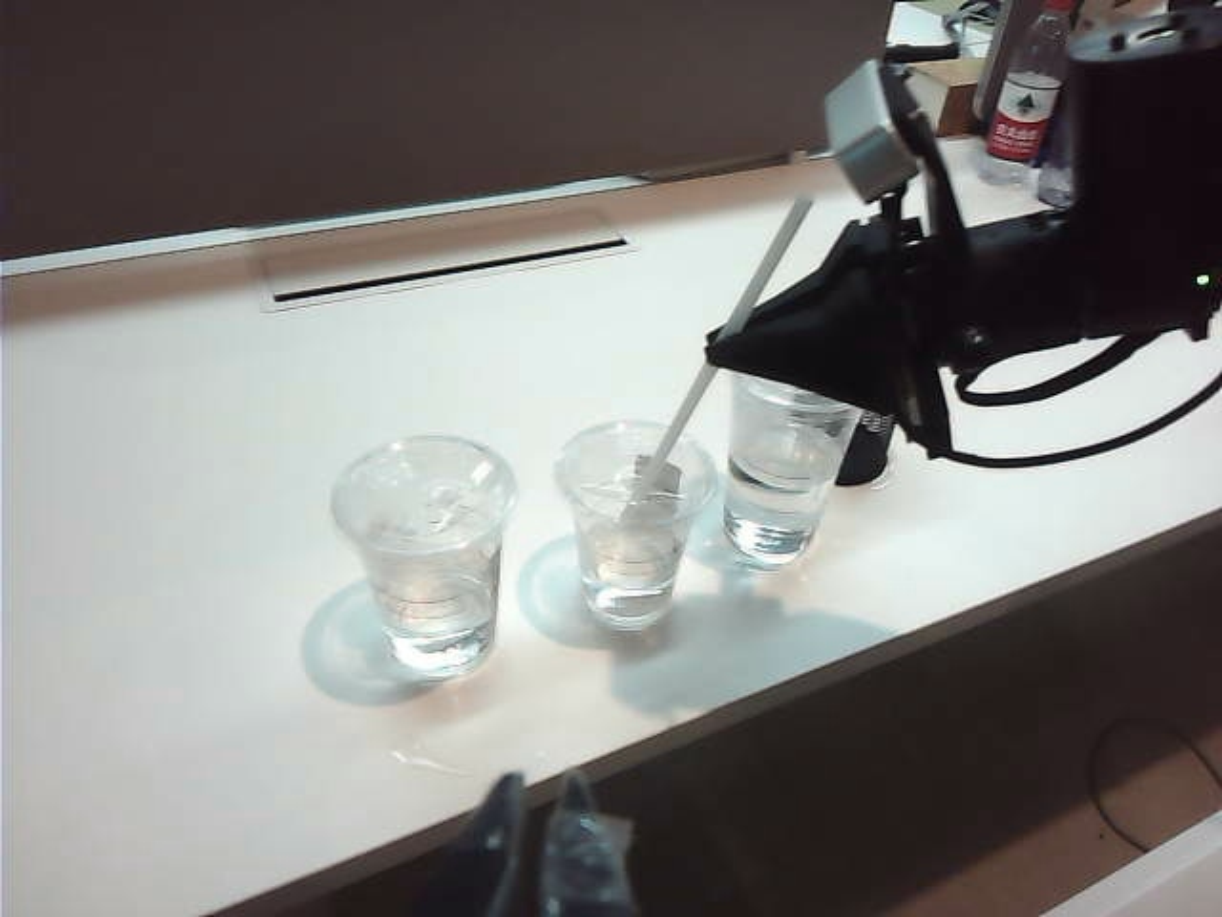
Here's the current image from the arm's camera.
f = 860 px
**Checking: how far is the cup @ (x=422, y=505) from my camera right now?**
17.9 inches

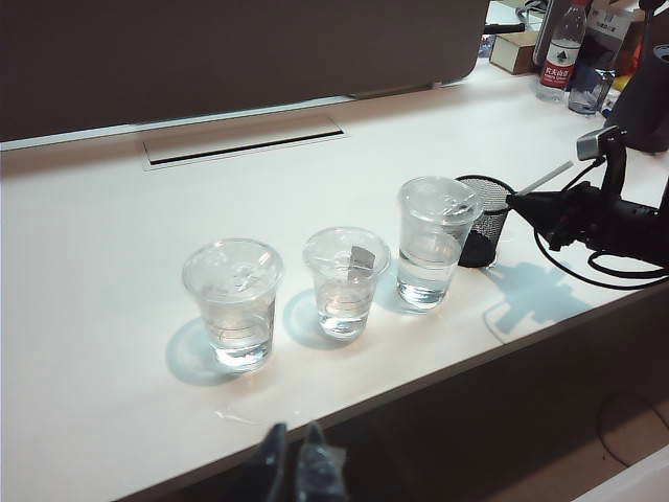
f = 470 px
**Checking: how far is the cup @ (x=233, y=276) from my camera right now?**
18.0 inches

